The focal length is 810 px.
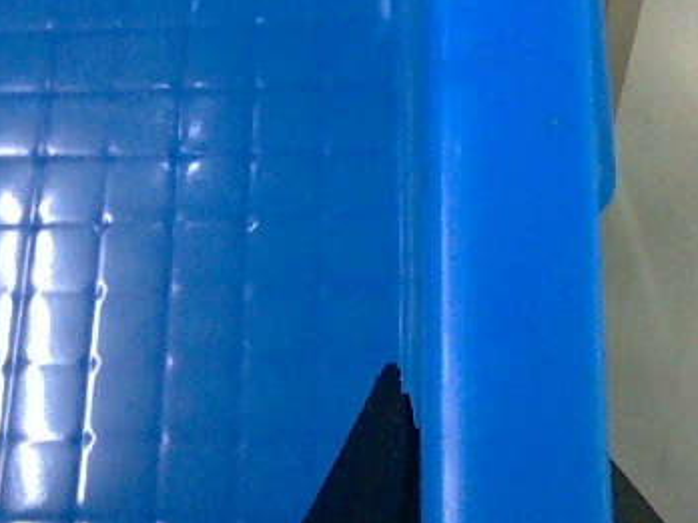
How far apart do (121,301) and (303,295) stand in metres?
0.052

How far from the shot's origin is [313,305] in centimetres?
22.8

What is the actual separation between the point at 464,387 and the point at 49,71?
0.703 feet

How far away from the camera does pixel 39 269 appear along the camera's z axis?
0.238 metres

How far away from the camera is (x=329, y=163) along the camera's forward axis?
0.779ft

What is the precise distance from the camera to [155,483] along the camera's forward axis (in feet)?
0.734

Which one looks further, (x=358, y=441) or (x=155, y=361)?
(x=155, y=361)

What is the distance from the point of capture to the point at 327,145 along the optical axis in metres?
0.238

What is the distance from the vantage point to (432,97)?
0.074m

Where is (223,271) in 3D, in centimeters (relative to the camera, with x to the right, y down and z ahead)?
(-3.6, 0.3, 23.3)

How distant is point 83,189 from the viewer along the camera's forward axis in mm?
242

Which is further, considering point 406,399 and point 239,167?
point 239,167

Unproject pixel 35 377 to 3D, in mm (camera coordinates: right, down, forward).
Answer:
(-87, 32, 230)

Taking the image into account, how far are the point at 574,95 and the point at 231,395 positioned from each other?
0.170 meters

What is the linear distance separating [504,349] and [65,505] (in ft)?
0.613

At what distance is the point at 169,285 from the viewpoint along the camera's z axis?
23.4cm

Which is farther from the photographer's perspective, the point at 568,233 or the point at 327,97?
the point at 327,97

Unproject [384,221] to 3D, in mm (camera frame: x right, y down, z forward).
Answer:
(10, -12, 232)

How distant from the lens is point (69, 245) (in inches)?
9.40

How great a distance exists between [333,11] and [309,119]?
3.7cm
